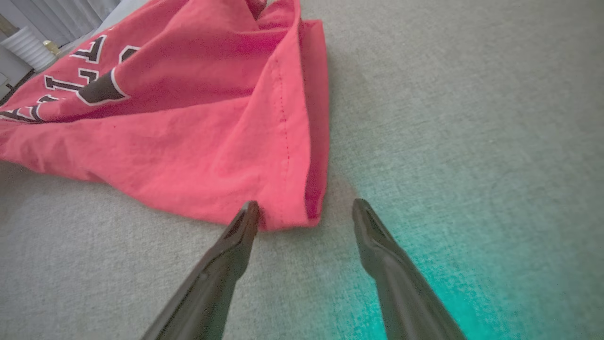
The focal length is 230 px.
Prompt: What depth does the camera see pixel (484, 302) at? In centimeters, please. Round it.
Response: about 8 cm

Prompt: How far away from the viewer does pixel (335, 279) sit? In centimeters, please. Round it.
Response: about 9 cm

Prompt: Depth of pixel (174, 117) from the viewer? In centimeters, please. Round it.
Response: about 14 cm

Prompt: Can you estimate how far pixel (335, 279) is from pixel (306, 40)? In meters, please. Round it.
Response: about 0.13 m

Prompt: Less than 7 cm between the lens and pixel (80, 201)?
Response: no

